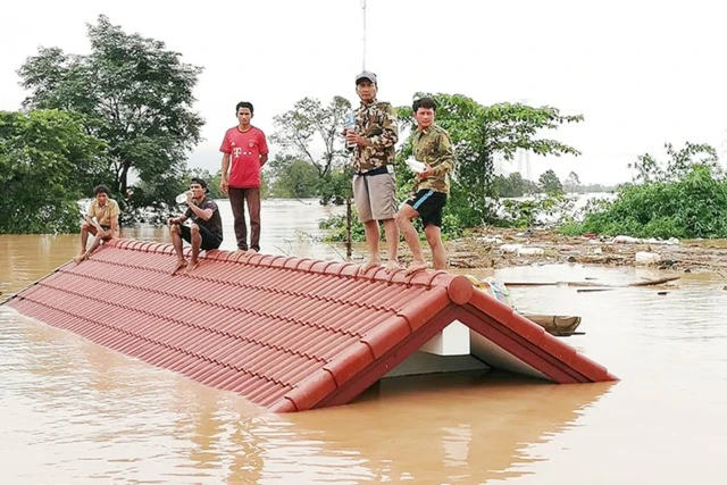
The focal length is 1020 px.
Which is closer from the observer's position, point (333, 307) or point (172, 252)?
point (333, 307)

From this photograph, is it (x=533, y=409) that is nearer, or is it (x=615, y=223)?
(x=533, y=409)

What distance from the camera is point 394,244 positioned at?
8875mm

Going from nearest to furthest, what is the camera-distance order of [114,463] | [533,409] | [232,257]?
[114,463]
[533,409]
[232,257]

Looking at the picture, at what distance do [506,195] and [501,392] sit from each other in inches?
1053

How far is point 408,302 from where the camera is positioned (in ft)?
24.3

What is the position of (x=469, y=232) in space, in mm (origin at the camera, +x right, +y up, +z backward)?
(3149, 303, -30297)

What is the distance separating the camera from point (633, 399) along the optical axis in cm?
738

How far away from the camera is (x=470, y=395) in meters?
7.59

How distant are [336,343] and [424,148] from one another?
6.54 feet

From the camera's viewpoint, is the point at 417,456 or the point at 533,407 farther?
the point at 533,407

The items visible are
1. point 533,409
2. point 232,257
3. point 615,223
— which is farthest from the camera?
point 615,223

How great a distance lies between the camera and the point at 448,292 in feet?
23.6

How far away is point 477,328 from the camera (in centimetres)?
736

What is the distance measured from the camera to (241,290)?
32.1ft

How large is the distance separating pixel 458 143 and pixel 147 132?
57.4ft

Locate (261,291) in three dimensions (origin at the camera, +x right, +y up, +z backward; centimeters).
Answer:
(-94, -45, -944)

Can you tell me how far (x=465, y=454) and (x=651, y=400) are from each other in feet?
6.95

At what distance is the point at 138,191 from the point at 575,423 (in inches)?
1525

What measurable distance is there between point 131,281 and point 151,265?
1.01 feet

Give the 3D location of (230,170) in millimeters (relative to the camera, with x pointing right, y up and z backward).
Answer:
(-1542, 827, -11805)

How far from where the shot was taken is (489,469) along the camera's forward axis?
5.51 meters

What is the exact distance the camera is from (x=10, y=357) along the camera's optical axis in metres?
9.66
